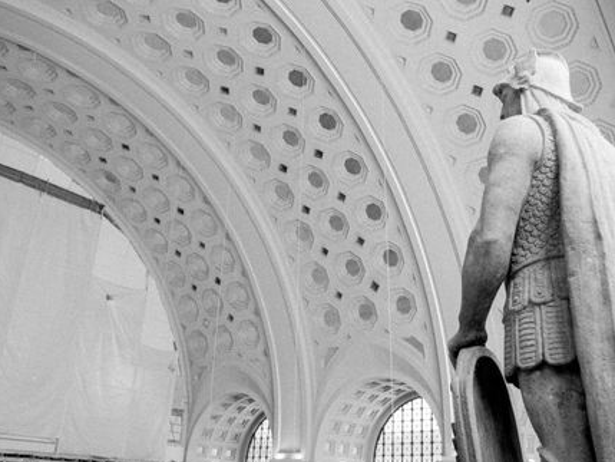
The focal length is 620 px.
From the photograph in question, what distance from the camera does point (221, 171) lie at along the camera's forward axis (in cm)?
1197

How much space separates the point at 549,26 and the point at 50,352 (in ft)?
43.2

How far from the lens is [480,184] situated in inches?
348

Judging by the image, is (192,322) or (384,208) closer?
(384,208)

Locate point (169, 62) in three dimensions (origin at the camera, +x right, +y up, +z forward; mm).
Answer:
(-2364, 2918, 11041)

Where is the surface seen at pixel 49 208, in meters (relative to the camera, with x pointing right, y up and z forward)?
(-6.36, 0.54, 15.99)

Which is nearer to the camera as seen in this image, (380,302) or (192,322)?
(380,302)

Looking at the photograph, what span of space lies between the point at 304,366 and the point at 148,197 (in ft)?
16.9

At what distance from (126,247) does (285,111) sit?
9.05m

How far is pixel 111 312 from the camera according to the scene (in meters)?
16.8

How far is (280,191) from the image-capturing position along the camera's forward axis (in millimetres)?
11628

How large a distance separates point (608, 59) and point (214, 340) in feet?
35.0

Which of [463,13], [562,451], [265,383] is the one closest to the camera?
[562,451]

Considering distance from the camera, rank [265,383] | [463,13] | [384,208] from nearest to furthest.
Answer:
1. [463,13]
2. [384,208]
3. [265,383]

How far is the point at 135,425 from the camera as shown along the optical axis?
16.4 metres

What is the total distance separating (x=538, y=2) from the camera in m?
7.26

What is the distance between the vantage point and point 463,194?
9.09 m

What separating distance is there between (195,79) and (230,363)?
6589mm

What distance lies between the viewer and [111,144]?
13462 millimetres

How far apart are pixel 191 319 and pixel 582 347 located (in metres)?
14.0

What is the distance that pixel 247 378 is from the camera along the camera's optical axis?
1422 centimetres

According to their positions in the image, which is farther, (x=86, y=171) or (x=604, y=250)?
(x=86, y=171)

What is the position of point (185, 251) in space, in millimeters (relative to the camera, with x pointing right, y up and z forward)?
(-2718, -472, 14226)
